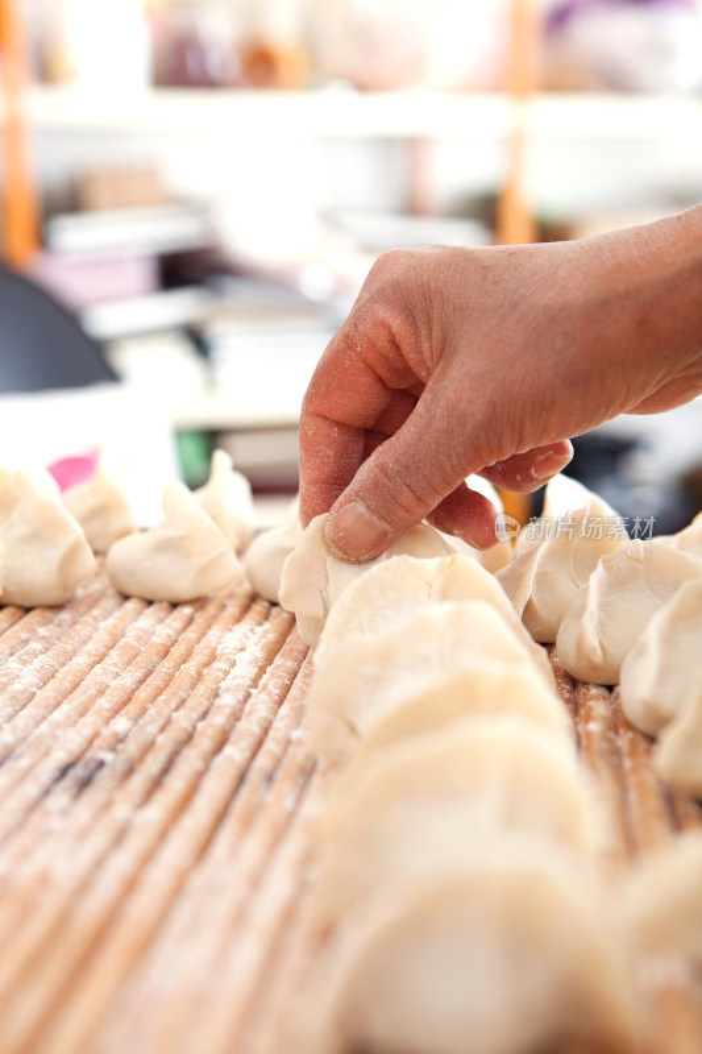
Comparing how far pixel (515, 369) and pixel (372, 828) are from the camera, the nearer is pixel (372, 828).
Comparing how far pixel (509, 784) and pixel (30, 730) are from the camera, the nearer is pixel (509, 784).
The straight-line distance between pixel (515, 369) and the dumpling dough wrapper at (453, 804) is 0.186 metres.
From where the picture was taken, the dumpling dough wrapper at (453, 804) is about 0.413 metres away.
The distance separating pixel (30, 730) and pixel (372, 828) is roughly 0.153 metres.
